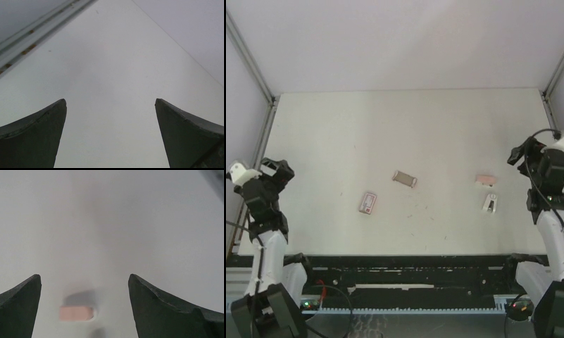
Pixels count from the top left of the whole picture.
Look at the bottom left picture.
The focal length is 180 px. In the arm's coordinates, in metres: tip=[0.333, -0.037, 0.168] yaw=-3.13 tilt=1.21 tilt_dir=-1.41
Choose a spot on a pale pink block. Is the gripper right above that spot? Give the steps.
Pale pink block: pixel (75, 313)
Going straight down, the gripper lands at: (119, 293)
Gap right in the image ≈ -0.066 m
Gap up in the image ≈ -0.031 m
Image right, in the arm's axes = (cos(yaw), sin(yaw)) = (cos(-3.13), sin(-3.13)) = (-1.000, -0.012)
Image up, in the arm's axes = (-sin(yaw), cos(yaw)) = (0.012, -1.000)
Move = gap right · image right + gap up · image up = -0.066 · (-1.000, -0.012) + (-0.031) · (0.012, -1.000) = (0.066, 0.032) m
New position = tip + move = (0.333, -0.037) + (0.066, 0.032) = (0.399, -0.005) m
Distance to move = √(0.066² + 0.032²) = 0.073 m
Lined up (within 0.02 m)? 0.073 ≥ 0.02, so no
